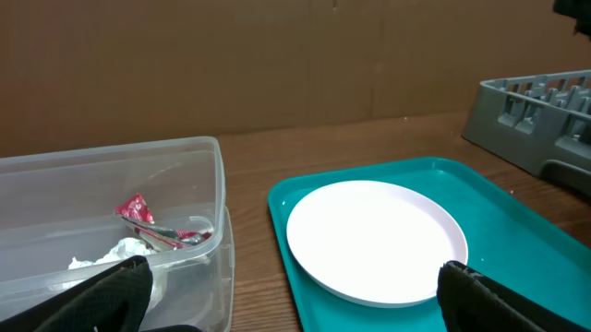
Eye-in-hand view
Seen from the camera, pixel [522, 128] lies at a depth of 0.469 m.
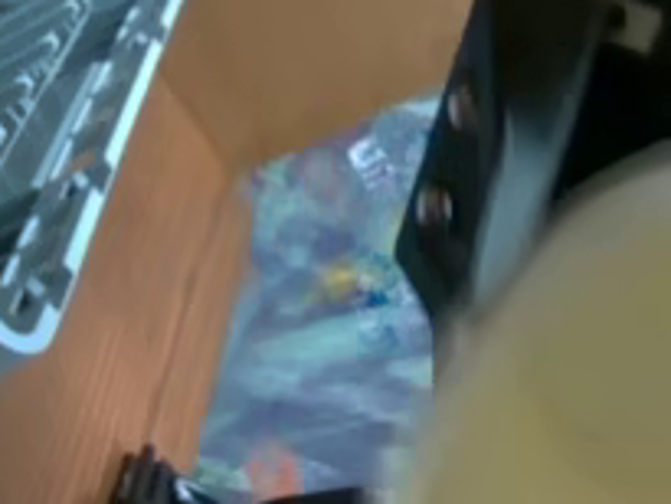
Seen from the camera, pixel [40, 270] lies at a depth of 0.494 m.
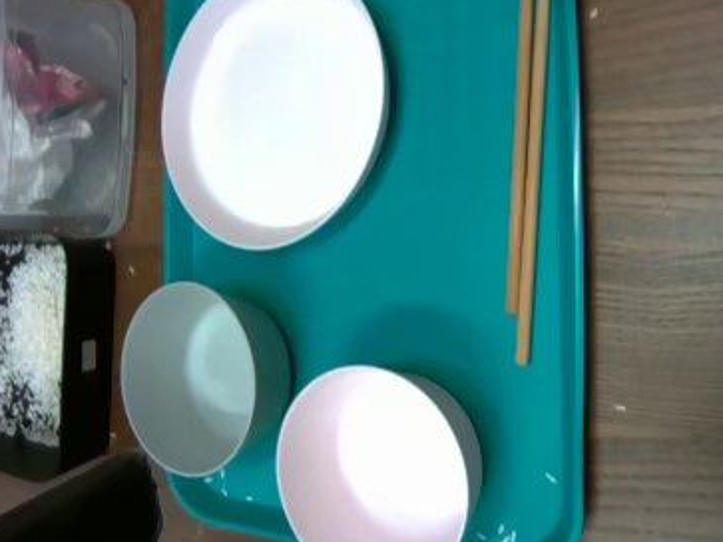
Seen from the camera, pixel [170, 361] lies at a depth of 0.474 m.
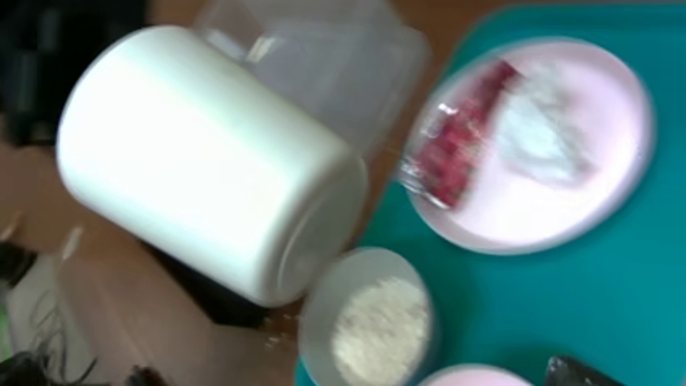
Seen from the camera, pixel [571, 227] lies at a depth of 0.377 m.
